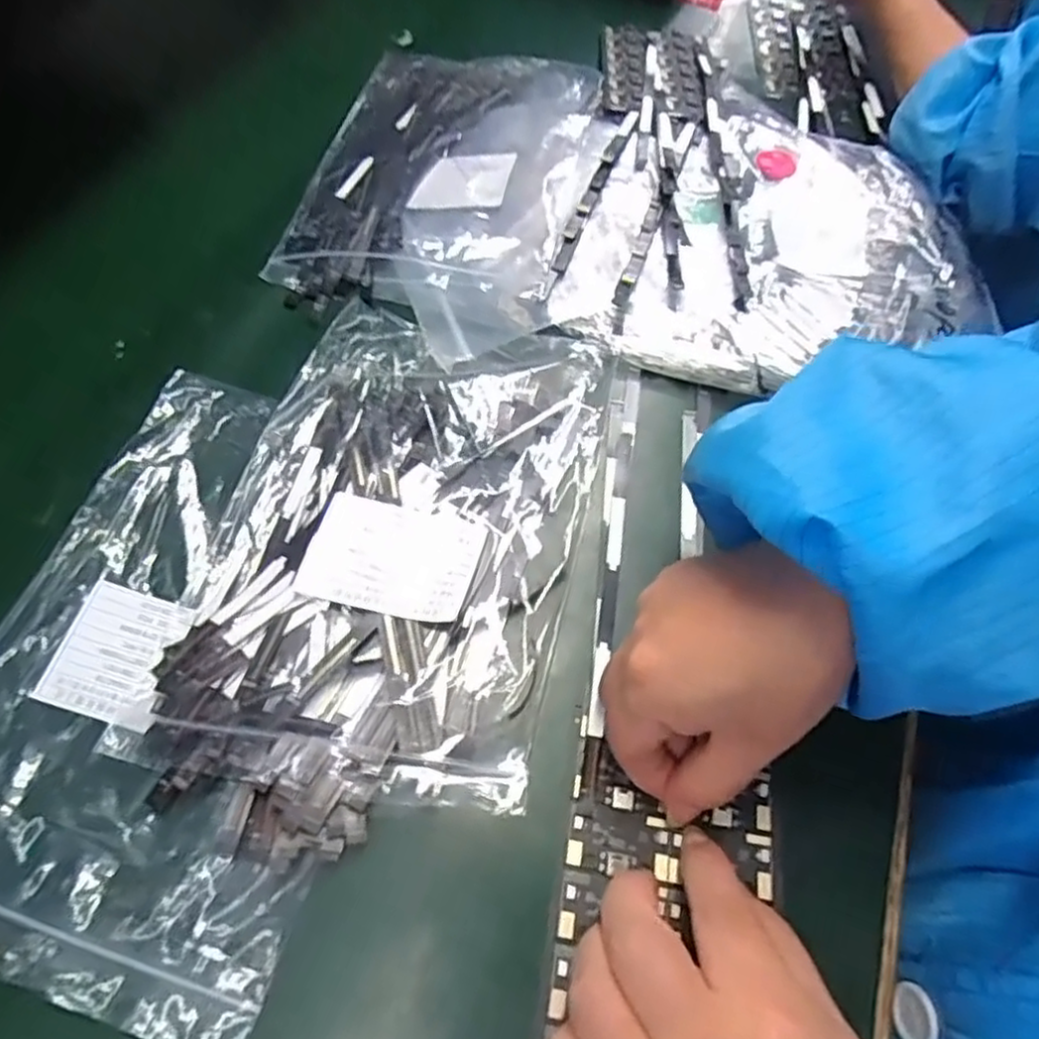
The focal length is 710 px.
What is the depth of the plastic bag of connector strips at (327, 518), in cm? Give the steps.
Edge pixels: (402, 318), (277, 856)
Actual size ≈ 23.3 cm
Size in the image = √((402 − 277)² + (856 − 318)²) = 552 px
Depth = focal length × actual size / size in the image = 710 × 23.3 / 552 = 30.0 cm
